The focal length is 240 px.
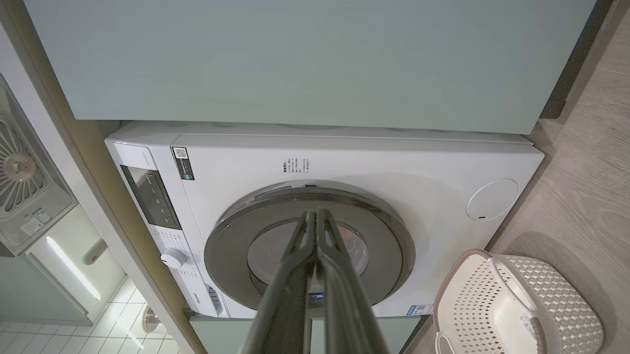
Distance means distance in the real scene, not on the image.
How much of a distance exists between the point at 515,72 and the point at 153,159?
624 millimetres

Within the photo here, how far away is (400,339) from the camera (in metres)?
0.88

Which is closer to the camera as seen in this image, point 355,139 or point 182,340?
point 355,139

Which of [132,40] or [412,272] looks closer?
[132,40]

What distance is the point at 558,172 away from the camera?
445 millimetres

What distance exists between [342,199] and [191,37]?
0.34m

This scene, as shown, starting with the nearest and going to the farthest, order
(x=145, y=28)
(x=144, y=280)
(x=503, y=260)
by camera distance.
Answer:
(x=145, y=28), (x=503, y=260), (x=144, y=280)

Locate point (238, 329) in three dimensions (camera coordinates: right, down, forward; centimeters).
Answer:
(-25.0, 49.7, 78.4)

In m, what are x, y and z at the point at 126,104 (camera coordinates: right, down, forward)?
(-0.300, -0.120, 0.374)

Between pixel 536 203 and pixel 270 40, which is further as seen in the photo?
pixel 536 203

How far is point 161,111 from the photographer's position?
38.2cm

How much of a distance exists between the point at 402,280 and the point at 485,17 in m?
0.55

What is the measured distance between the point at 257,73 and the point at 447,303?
668 mm

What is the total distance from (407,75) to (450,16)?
3.55 inches

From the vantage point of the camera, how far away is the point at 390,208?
0.48 m

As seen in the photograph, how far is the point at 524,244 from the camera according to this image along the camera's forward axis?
0.51m

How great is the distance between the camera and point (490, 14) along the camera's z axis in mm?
316

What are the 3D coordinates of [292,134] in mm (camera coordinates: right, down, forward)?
(-39, -77, 425)

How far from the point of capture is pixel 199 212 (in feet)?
1.62

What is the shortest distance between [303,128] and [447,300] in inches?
21.57

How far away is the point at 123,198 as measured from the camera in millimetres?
501

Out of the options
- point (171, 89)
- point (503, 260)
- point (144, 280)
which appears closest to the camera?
point (171, 89)

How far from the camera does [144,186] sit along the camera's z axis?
0.47m
